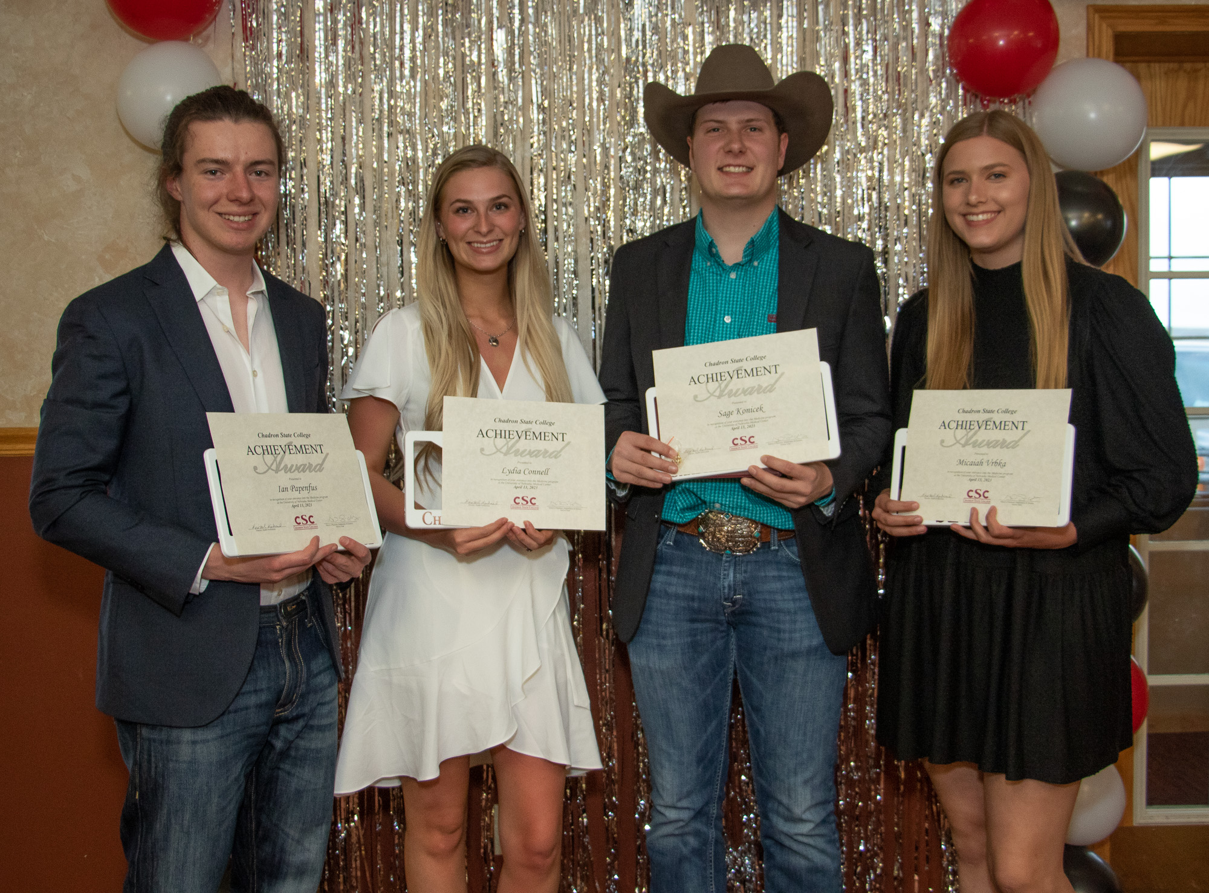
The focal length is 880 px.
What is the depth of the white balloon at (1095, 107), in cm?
223.6
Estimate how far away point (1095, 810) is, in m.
2.254
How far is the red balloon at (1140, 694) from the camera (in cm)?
223.8
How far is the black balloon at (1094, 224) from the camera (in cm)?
217.0
